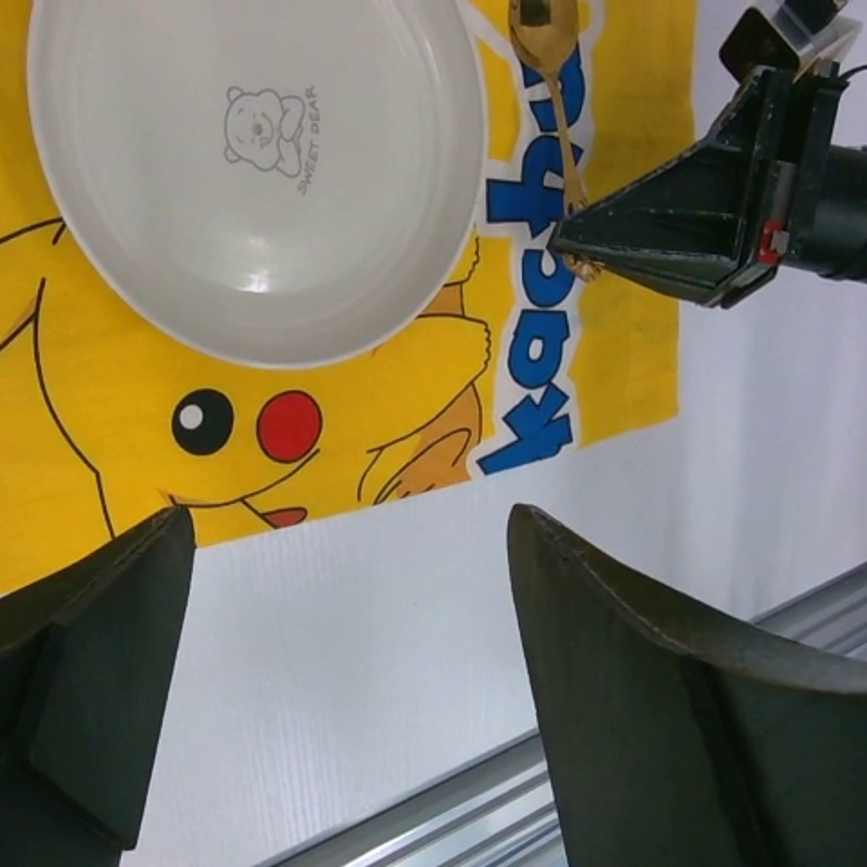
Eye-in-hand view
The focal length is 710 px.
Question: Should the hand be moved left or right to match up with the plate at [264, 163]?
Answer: Left, as far as I can tell.

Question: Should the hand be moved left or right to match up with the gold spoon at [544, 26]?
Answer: Right, as far as I can tell.

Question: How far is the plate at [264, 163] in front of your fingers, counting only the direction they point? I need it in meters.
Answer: 0.200 m more.

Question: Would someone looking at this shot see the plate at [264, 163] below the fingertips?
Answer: No.

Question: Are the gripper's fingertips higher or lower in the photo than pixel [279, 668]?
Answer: In the photo, the gripper's fingertips appear higher than pixel [279, 668].

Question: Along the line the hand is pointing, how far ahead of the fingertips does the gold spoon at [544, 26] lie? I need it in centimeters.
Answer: I'd say 31.1 cm.

